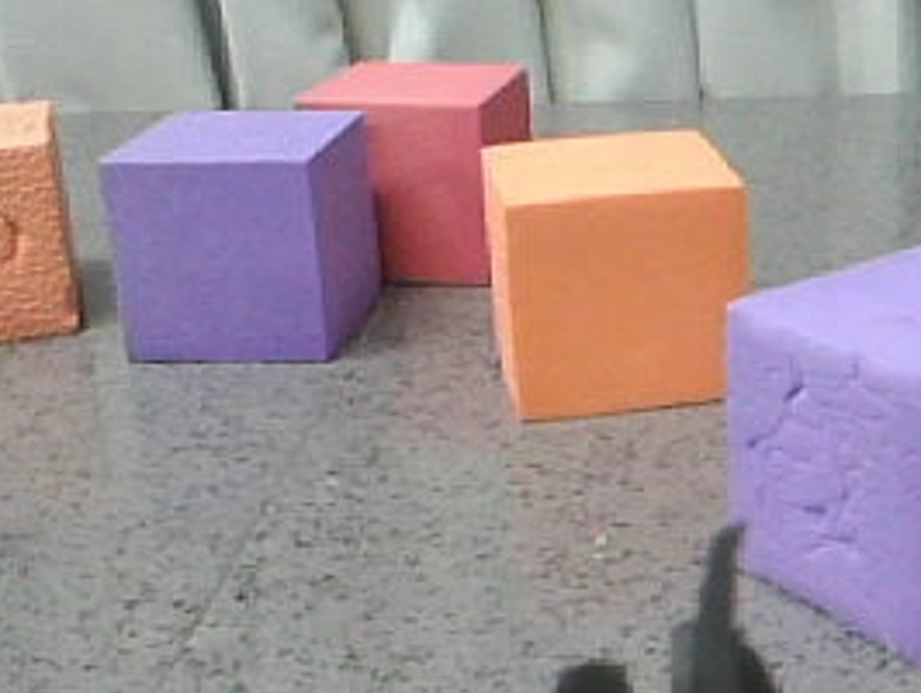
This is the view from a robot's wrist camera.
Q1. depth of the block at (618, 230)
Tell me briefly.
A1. I'd say 42.4 cm.

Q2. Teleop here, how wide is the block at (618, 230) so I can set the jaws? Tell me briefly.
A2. That'd be about 6.4 cm.

